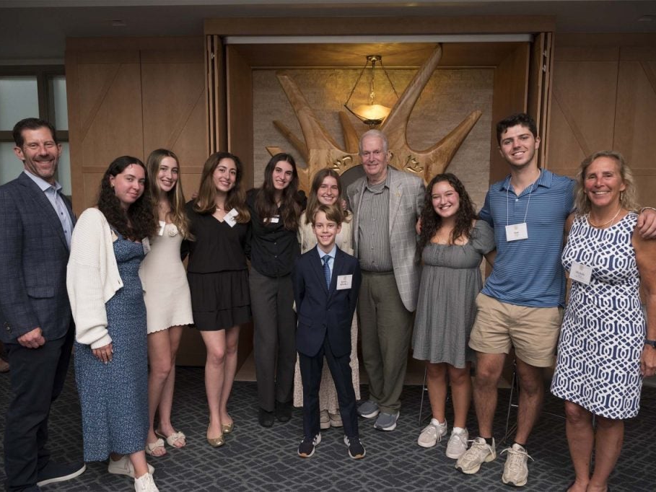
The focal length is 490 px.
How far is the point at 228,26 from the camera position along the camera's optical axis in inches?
150

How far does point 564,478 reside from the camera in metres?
2.68

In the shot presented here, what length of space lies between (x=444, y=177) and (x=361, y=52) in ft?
6.45

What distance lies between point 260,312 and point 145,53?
2.74 meters

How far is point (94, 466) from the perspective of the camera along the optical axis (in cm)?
282

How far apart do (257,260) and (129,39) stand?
2.63 m

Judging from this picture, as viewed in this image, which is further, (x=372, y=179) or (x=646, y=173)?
(x=646, y=173)

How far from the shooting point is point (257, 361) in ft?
10.6

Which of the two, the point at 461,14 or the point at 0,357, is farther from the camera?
the point at 0,357

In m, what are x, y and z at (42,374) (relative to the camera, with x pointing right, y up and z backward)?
(-1.38, -0.62, -2.39)

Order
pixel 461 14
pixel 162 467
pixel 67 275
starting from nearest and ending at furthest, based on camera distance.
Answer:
1. pixel 67 275
2. pixel 162 467
3. pixel 461 14

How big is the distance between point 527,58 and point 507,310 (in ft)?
7.57

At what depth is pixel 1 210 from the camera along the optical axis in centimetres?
224

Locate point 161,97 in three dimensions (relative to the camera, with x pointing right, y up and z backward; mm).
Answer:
(-1497, 1332, -4438)

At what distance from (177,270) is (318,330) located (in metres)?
0.88

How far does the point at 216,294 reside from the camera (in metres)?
2.99

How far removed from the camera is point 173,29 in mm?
4187

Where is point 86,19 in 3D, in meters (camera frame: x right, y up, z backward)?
(-1.92, 1.80, -3.95)

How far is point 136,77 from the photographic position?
14.5ft

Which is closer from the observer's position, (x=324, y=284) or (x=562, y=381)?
(x=562, y=381)

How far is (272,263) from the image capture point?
3.11 meters

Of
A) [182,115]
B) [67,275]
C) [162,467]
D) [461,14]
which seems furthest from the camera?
[182,115]

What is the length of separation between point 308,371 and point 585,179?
5.79 ft
